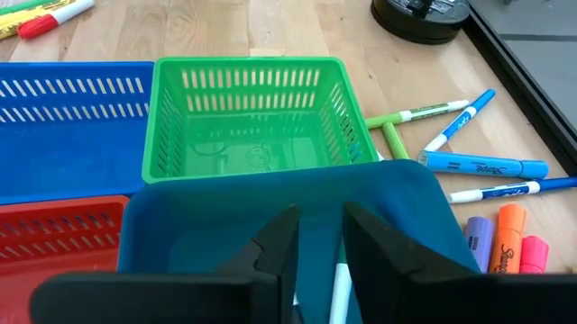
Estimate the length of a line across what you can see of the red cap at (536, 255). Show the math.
True size ≈ 1.9 cm
Edges: (521, 254), (547, 256)
Apparent size = √((547 - 521)² + (256 - 254)²) = 26 px
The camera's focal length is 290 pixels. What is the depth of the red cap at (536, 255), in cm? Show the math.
Distance from the camera = focal length · true size / apparent size = 290 · 1.9 / 26 = 21.2 cm
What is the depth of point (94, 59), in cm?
29.5
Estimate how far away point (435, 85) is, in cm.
33.1
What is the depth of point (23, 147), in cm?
23.2
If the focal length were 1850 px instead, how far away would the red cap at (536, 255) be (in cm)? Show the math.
Distance from the camera = focal length · true size / apparent size = 1850 · 1.9 / 26 = 135.2 cm
